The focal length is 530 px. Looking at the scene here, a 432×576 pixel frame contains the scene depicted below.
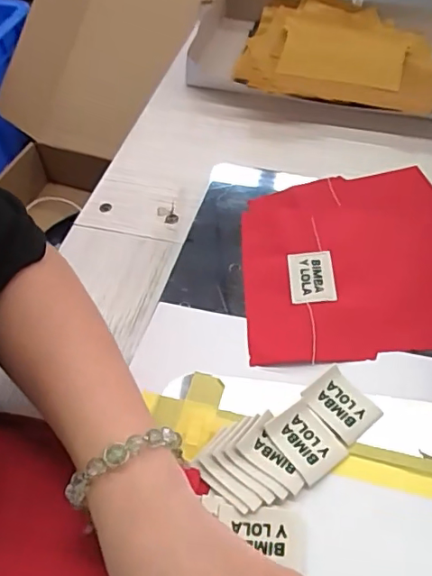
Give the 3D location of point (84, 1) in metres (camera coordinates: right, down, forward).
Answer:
(-0.211, -0.461, 0.866)

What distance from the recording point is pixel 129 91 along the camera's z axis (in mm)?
962

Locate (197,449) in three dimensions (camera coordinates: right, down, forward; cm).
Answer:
(-1.2, 10.5, 34.1)

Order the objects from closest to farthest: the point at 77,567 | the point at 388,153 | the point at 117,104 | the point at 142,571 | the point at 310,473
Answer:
the point at 142,571 < the point at 77,567 < the point at 310,473 < the point at 388,153 < the point at 117,104

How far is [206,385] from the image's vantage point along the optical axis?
1.214 feet

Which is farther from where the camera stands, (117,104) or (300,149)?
(117,104)

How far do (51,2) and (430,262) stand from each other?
782 mm

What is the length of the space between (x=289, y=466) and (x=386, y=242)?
21.1 cm

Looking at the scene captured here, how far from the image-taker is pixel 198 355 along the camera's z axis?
15.24 inches

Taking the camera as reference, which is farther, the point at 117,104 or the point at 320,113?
the point at 117,104

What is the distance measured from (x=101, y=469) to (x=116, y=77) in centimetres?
83.8

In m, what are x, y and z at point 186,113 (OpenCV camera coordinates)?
(-0.033, -0.199, 0.604)

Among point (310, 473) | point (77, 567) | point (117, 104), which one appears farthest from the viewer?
point (117, 104)

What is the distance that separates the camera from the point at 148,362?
389 mm

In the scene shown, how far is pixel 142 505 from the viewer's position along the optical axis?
0.25 m

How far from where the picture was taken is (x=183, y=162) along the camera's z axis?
0.55 metres

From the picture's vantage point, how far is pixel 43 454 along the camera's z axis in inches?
13.08

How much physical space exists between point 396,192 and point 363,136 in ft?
0.37

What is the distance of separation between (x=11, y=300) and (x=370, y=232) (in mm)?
289

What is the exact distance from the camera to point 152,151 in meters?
0.56

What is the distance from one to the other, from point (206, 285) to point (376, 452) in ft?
0.59

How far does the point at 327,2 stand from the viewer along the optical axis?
0.65 metres
